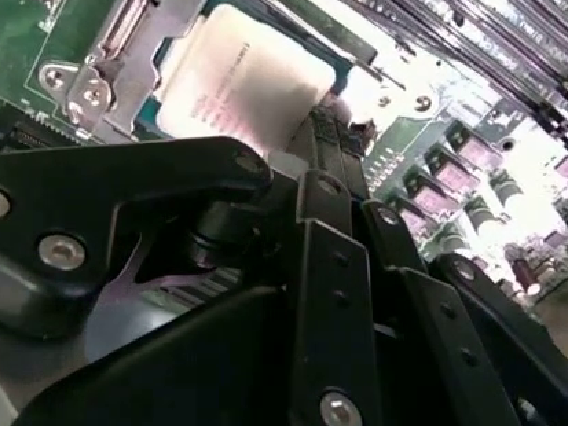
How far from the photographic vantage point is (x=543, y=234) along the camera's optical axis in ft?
0.622

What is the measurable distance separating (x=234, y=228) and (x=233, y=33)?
0.061 m

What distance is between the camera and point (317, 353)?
0.232 feet

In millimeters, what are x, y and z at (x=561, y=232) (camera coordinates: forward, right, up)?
(189, 96, -7)

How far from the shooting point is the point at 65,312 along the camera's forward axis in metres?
0.070

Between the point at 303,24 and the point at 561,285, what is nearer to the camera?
the point at 303,24

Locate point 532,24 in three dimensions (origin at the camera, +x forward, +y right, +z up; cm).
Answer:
(14.6, 6.8, 5.2)

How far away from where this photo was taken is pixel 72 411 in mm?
57

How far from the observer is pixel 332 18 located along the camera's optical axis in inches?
5.78

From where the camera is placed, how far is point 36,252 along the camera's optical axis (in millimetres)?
69

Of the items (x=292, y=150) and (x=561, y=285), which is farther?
(x=561, y=285)

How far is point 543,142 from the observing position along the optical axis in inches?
6.67

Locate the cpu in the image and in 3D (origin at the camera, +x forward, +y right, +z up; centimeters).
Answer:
[235, 79], at (15.0, -1.3, 3.7)

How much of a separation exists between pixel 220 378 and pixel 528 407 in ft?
0.191

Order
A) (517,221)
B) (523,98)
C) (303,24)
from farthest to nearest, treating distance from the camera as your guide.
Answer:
(517,221), (523,98), (303,24)

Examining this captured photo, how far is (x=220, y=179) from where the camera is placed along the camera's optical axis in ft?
0.336

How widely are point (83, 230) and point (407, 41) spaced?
0.360ft

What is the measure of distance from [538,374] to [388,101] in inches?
3.37
